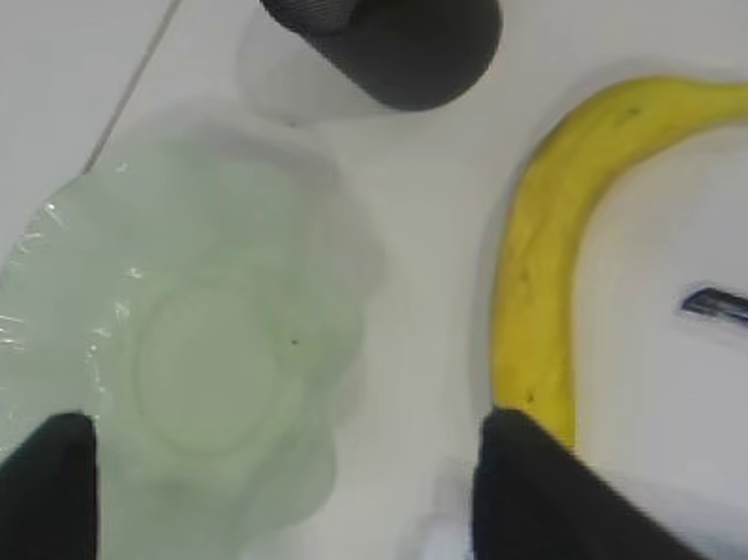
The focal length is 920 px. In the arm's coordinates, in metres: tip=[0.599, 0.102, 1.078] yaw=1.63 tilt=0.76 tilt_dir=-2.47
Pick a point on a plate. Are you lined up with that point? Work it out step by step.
Plate: pixel (49, 359)
Spot straight below the gripper: (635, 465)
Gap right in the picture ≈ -0.293 m
Gap up in the picture ≈ 0.052 m
Picture right, in the arm's axes = (cos(yaw), sin(yaw)) = (cos(1.63), sin(1.63)) = (-0.059, 0.998)
Picture up, in the arm's axes = (-sin(yaw), cos(yaw)) = (-0.998, -0.059)
Move = gap right * picture right + gap up * picture up = -0.293 * (-0.059, 0.998) + 0.052 * (-0.998, -0.059) = (-0.035, -0.295) m
New position = tip + move = (0.599, 0.102) + (-0.035, -0.295) = (0.564, -0.193) m
Length of the move = sqrt((-0.035)^2 + (-0.295)^2) = 0.297 m
Lined up (within 0.02 m)? 0.297 >= 0.02, so no
